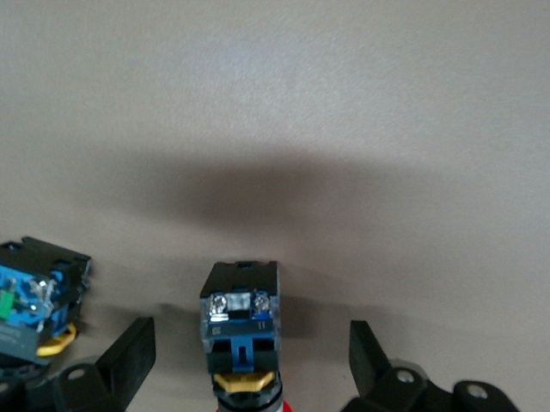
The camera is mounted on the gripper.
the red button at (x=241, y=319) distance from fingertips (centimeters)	4
